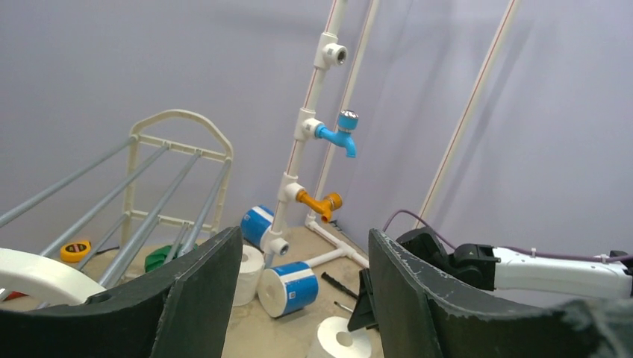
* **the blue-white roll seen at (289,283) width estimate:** 147 mm.
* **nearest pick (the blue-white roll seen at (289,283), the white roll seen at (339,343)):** The white roll.
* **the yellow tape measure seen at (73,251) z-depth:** 734 mm.
